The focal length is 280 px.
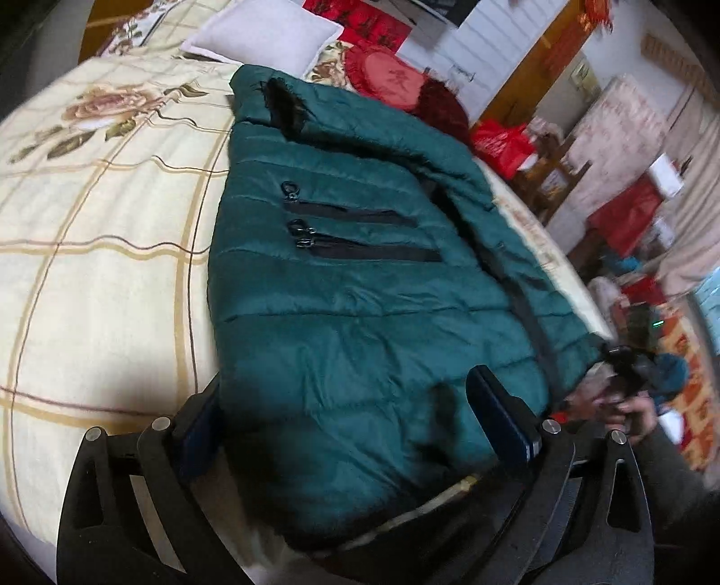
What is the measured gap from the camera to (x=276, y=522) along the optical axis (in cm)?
7.7

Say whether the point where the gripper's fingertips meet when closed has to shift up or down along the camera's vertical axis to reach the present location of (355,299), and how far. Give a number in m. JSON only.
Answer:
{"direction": "up", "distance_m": 0.033}

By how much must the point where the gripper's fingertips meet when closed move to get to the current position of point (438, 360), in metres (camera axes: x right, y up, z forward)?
(0.044, 0.001, 0.012)

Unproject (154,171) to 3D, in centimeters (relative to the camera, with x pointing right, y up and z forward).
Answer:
(-16.7, 10.4, 16.8)

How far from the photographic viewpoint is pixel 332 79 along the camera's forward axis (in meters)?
0.824

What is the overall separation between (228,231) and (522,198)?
5.240 ft

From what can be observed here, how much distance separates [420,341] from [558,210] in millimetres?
1923

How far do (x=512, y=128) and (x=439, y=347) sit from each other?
1683 mm

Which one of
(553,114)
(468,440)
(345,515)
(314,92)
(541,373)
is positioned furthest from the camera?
(553,114)

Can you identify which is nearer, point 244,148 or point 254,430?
point 254,430

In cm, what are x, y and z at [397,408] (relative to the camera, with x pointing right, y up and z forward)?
(1.9, -5.1, 11.9)

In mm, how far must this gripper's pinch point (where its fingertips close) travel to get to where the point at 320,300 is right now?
38

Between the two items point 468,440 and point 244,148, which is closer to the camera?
point 468,440

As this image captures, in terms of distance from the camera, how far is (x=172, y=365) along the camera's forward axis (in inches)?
4.26

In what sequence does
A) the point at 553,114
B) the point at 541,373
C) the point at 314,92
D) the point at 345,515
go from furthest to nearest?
the point at 553,114
the point at 314,92
the point at 541,373
the point at 345,515

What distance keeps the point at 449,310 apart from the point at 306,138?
19.9 centimetres

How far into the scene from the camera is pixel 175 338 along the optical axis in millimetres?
116

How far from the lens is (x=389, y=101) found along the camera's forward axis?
978 millimetres

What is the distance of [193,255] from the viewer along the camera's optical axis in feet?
0.486

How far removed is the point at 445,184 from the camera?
1.053ft

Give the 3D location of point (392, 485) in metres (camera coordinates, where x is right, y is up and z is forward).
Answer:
(0.015, -0.079, 0.097)

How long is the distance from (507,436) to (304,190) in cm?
19.6

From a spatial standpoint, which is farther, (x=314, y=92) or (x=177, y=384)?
(x=314, y=92)

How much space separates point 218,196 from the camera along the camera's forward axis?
0.187 m

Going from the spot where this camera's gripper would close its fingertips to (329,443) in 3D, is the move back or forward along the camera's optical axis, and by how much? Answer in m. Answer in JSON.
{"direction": "back", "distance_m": 0.034}

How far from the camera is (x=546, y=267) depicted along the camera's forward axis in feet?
1.758

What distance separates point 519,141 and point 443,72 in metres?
0.555
